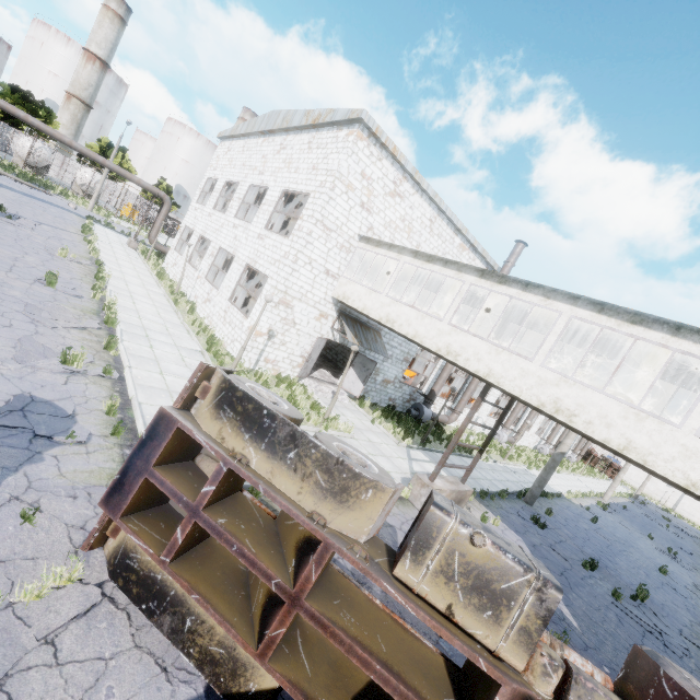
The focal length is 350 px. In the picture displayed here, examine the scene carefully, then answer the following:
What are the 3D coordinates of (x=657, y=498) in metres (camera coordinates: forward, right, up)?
(63.41, 55.78, -26.85)

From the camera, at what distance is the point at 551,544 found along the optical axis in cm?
1413

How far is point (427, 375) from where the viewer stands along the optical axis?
81.3 feet

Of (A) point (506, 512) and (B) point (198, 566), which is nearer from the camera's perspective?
(B) point (198, 566)

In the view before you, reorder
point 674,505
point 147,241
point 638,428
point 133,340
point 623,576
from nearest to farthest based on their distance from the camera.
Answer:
point 638,428 < point 133,340 < point 623,576 < point 147,241 < point 674,505

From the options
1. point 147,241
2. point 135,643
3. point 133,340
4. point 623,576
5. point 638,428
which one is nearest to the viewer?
point 135,643

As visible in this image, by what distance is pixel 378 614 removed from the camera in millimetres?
4062

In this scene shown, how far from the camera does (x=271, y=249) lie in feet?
52.4

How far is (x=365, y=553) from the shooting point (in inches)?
144

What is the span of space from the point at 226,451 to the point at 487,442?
34.8 feet

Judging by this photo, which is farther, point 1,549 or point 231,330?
point 231,330

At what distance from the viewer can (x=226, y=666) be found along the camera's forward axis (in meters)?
3.79

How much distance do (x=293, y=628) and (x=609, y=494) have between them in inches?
1557

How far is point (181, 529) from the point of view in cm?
397

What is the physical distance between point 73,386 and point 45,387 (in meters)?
0.60

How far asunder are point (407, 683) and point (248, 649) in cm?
160

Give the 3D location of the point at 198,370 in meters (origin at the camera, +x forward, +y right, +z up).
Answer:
(4.56, -1.97, -0.26)

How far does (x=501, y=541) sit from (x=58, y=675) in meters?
4.58

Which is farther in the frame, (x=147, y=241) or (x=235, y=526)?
(x=147, y=241)

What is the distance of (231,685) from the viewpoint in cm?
375

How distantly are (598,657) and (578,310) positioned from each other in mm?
8397

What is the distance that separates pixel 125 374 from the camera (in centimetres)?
930

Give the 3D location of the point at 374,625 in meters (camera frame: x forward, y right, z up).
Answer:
(3.83, 0.27, -3.01)
